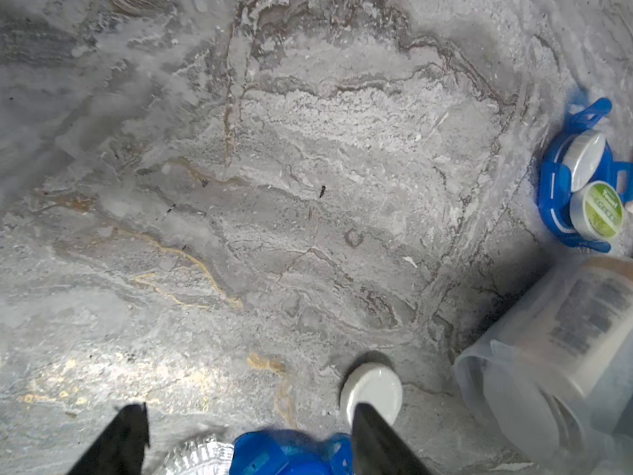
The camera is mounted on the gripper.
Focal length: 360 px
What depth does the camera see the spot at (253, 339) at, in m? 0.211 m.
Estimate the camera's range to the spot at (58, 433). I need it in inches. 6.4 in.
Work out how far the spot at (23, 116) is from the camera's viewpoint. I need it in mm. 137 mm.
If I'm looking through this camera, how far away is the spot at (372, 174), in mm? 240 mm.
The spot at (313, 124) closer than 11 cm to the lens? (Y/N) N.
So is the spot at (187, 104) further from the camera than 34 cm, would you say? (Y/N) N.
